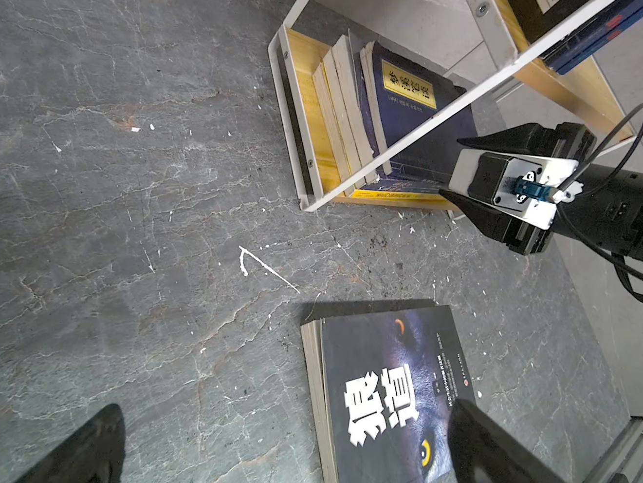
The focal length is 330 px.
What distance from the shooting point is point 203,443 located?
8.36 inches

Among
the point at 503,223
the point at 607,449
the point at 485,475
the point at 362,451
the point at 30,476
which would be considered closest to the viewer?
the point at 30,476

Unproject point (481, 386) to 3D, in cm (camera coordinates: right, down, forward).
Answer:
(19.2, 16.5, 42.2)

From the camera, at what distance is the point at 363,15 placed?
0.541 m

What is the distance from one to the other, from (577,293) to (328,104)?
27.59 inches

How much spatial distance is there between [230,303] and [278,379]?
0.225 feet

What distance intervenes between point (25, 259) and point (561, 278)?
85.5cm

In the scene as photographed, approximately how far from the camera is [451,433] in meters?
0.100

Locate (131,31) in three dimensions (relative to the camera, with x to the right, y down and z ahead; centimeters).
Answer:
(-17.3, -17.8, 27.8)

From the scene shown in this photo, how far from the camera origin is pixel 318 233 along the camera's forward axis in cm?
33.7

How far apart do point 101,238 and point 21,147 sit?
0.249ft

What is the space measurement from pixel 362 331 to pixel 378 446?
0.286ft

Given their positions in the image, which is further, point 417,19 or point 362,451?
point 417,19

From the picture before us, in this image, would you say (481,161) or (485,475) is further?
(481,161)

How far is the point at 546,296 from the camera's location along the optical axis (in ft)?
2.100

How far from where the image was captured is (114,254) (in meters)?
0.213

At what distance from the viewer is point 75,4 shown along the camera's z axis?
253mm

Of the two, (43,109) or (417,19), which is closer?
(43,109)

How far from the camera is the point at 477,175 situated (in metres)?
0.242

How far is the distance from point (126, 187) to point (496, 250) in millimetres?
554

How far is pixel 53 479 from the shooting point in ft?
0.208

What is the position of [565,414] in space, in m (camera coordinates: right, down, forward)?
(0.358, 0.241, 0.529)

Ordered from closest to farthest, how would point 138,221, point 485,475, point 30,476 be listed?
point 30,476
point 485,475
point 138,221
